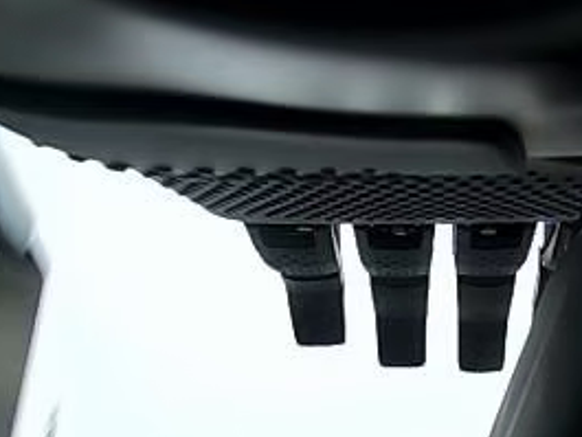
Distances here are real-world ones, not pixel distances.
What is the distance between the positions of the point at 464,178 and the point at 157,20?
3.9cm

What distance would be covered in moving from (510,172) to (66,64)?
0.045 m

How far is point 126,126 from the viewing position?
72mm

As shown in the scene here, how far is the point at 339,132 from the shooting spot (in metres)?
0.073

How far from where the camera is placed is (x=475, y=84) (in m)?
0.062

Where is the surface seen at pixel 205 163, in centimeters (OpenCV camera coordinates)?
(-0.9, -0.6, 8.2)

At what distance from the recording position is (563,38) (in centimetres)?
5.2

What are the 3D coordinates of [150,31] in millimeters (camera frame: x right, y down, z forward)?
(-11, -15, 63)

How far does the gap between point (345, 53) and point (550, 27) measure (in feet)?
0.060

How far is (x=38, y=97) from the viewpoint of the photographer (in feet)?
0.229

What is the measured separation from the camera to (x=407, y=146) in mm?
74

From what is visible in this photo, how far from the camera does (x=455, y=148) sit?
72 mm

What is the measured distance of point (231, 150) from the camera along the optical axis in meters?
0.078

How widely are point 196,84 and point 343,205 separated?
0.037 metres

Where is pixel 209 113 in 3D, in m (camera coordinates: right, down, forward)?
(-0.007, -0.010, 0.071)

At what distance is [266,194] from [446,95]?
0.119 feet

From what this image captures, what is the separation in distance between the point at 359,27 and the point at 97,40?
0.071 feet

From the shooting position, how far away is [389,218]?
0.350 ft
